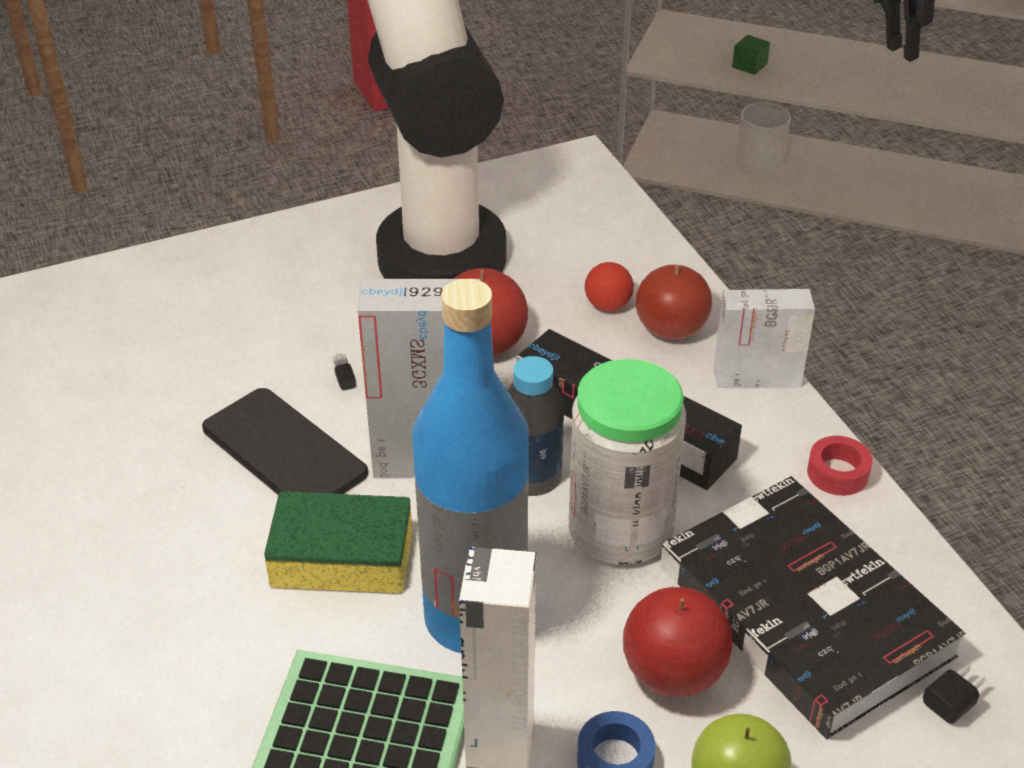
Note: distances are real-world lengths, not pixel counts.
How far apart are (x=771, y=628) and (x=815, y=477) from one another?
17.7 cm

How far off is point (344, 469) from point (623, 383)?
0.260 meters

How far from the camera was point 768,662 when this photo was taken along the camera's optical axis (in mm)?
1024

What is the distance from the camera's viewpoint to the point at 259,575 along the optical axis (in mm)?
1104

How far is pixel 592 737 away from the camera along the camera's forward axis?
97.5cm

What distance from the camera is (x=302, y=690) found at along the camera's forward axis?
3.300 ft

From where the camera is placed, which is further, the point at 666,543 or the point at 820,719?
the point at 666,543

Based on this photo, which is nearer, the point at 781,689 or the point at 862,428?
the point at 781,689

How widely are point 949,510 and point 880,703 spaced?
118.4cm

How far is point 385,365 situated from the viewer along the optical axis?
109.7 cm

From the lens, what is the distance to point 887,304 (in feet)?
8.164

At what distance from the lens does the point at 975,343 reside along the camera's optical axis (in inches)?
95.00

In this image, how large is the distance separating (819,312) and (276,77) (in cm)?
126.9

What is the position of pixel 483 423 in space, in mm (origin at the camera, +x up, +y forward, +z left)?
(-25, 914, 18)

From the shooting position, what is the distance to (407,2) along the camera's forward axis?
1163 millimetres

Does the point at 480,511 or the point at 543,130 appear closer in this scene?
the point at 480,511

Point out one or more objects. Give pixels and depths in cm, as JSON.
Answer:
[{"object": "charger", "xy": [952, 695], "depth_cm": 100.0}, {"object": "plug", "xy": [344, 372], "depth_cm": 125.6}]

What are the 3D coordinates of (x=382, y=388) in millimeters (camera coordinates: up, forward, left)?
(-3, 1113, 99)
